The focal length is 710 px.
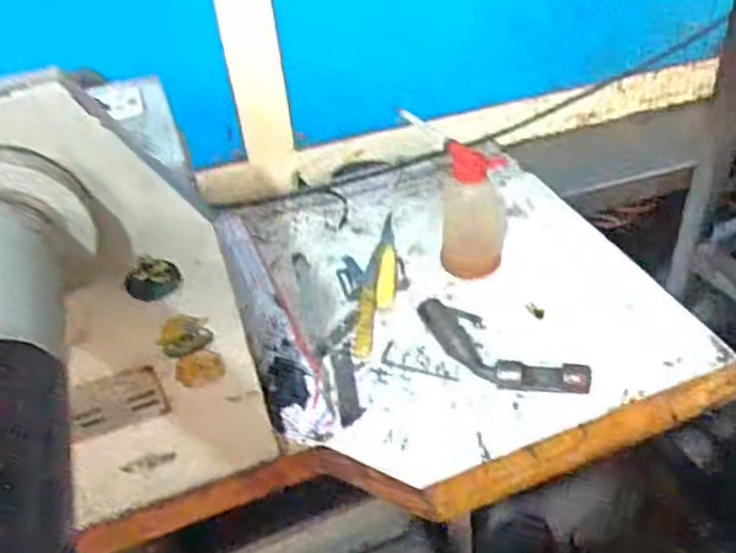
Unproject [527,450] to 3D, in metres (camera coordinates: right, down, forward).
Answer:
(0.121, 0.132, 0.533)

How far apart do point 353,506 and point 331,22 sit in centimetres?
76.2

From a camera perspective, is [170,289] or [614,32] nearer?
[170,289]

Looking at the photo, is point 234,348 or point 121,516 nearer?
point 234,348

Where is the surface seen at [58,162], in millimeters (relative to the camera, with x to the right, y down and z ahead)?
(-153, -56, 352)

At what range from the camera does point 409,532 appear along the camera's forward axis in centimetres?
123.2

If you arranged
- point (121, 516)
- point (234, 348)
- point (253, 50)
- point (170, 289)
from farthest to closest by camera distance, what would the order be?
point (253, 50)
point (121, 516)
point (234, 348)
point (170, 289)

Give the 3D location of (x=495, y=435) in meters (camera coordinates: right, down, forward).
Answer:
(0.099, 0.123, 0.547)

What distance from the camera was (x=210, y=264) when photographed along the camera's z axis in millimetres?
427

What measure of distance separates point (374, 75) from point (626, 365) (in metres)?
0.559

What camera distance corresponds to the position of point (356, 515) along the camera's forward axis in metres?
1.192

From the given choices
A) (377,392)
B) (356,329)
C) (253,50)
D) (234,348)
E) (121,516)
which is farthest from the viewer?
(253,50)

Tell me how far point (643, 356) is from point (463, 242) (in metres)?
0.188

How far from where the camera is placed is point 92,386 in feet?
1.483

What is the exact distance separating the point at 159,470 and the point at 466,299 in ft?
1.016

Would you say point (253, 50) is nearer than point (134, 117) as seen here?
No

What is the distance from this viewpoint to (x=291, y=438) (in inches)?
21.53

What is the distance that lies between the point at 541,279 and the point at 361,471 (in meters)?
0.261

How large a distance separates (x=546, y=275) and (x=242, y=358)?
339 mm

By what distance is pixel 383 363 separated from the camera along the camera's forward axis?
2.003 feet

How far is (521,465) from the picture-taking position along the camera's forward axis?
533mm

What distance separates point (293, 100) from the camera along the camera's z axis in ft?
2.982

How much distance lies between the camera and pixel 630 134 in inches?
37.07
